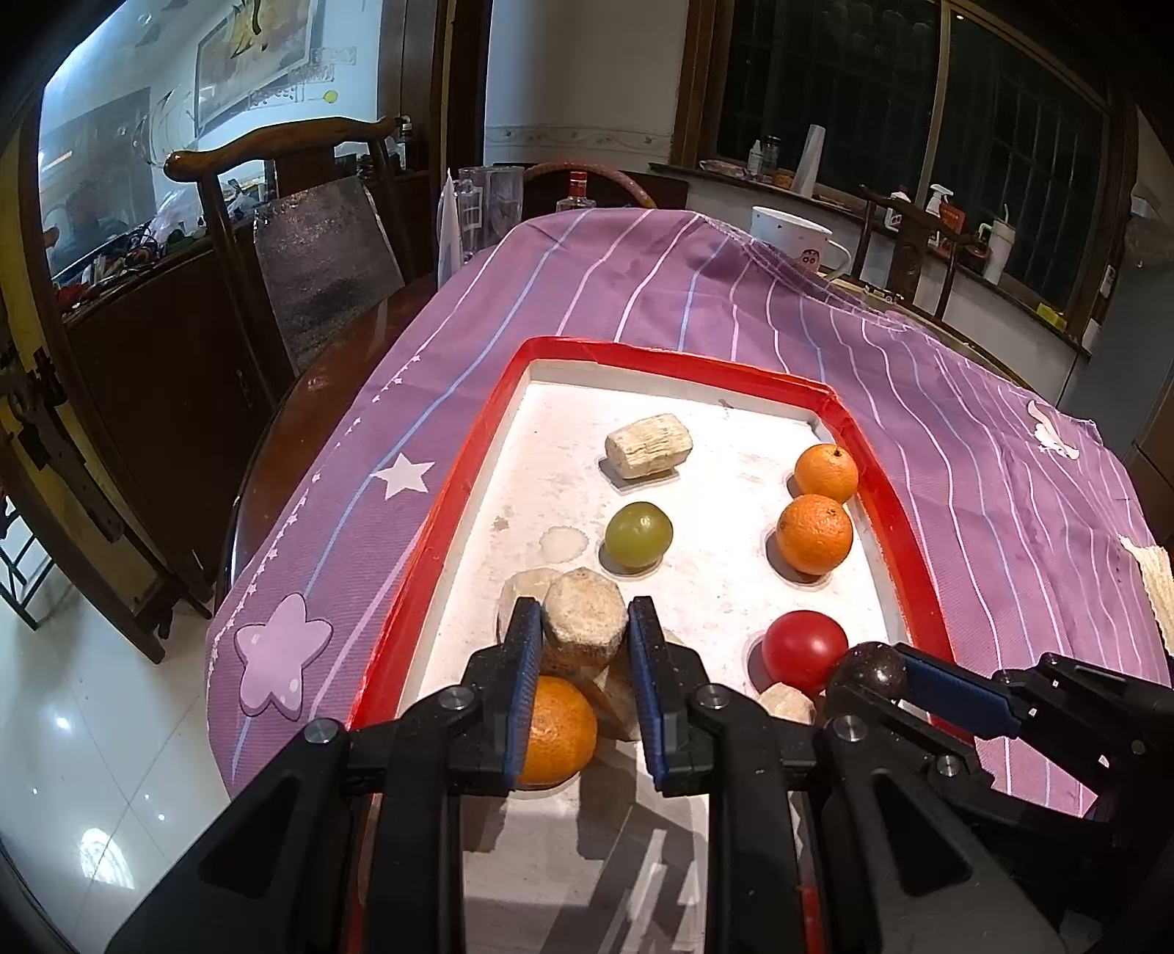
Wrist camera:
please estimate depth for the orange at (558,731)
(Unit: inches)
4.4 in.

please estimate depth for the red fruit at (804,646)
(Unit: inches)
5.3 in.

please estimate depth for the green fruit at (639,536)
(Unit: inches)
6.8 in.

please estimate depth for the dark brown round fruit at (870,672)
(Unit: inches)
4.3 in.

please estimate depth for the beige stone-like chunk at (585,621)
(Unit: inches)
4.3 in.

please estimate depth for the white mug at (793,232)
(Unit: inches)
15.9 in.

